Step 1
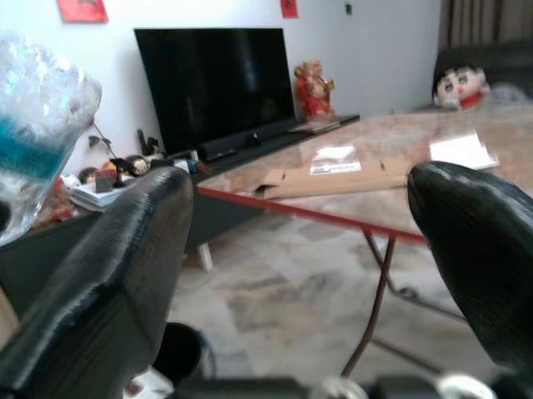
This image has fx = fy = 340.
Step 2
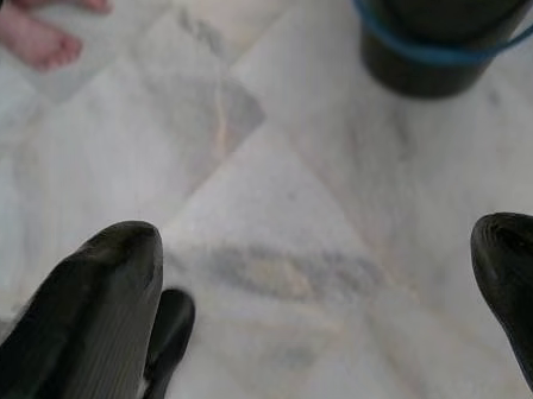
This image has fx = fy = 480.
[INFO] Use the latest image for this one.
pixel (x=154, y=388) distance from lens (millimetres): 653
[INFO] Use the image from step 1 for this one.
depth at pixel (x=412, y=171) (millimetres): 96
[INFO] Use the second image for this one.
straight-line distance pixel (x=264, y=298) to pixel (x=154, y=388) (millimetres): 200
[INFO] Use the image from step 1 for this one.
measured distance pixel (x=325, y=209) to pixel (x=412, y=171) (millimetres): 431
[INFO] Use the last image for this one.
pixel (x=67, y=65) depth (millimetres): 932
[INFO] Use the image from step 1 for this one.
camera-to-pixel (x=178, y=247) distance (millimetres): 85
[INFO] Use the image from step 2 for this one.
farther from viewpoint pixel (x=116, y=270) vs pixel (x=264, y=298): pixel (x=264, y=298)
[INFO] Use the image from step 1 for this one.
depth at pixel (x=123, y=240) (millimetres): 62
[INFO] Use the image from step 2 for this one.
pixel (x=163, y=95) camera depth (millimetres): 887
